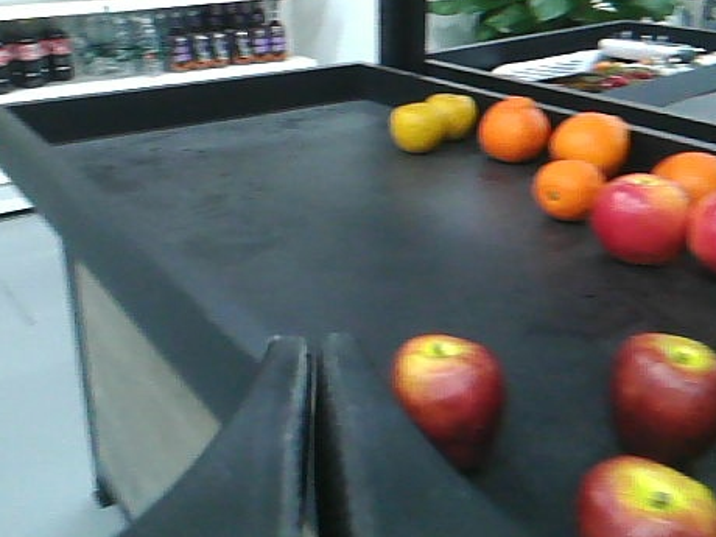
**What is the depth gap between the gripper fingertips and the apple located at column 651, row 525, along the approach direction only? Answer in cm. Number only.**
19.0

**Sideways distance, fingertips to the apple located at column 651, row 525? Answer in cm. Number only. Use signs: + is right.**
16.8

